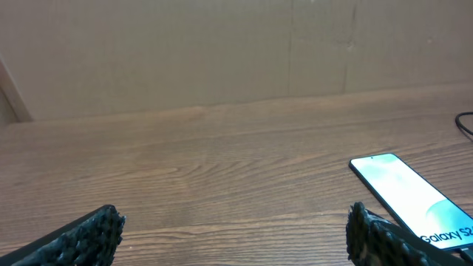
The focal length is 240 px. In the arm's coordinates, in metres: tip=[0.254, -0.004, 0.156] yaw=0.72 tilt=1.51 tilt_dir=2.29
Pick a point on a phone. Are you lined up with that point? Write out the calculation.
Phone: at (423, 210)
Spot straight below the gripper: below the picture
Gap right in the picture ≈ 0.213 m
Gap up in the picture ≈ 0.134 m
Picture right, in the arm's axes = (cos(yaw), sin(yaw)) = (cos(0.72), sin(0.72)) = (0.752, 0.659)
Picture up, in the arm's axes = (-sin(yaw), cos(yaw)) = (-0.659, 0.752)
Move = gap right · picture right + gap up · picture up = 0.213 · (0.752, 0.659) + 0.134 · (-0.659, 0.752) = (0.072, 0.241) m
Goal = tip + move = (0.254, -0.004) + (0.072, 0.241) = (0.326, 0.237) m
Length of the move = √(0.072² + 0.241²) = 0.252 m
Lined up (within 0.02 m)? 0.252 ≥ 0.02, so no
